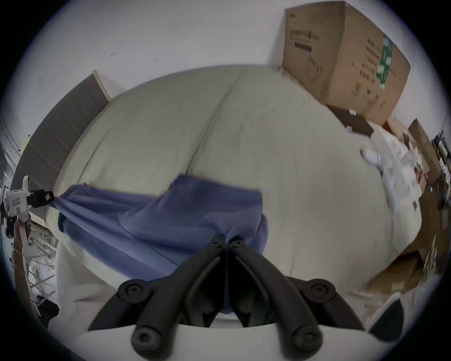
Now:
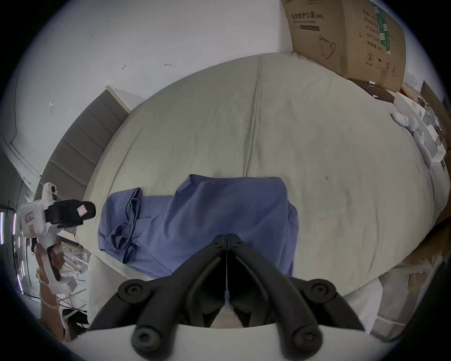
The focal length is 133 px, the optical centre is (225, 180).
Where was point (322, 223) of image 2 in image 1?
hidden
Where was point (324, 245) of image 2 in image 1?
hidden
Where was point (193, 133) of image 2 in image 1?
[150, 144]
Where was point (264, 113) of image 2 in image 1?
[213, 135]
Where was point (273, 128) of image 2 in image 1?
[215, 153]
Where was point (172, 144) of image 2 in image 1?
[131, 151]
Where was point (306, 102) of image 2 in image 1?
[262, 127]
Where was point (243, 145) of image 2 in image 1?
[184, 167]
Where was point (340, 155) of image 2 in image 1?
[271, 191]
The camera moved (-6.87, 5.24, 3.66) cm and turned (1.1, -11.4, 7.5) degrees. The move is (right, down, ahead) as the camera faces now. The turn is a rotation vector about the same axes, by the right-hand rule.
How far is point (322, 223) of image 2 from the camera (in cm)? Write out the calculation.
In image 1: hidden, so can't triangulate
Estimated depth ≈ 13.9 cm
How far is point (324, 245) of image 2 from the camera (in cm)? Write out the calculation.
In image 1: hidden, so can't triangulate
Estimated depth ≈ 12.6 cm
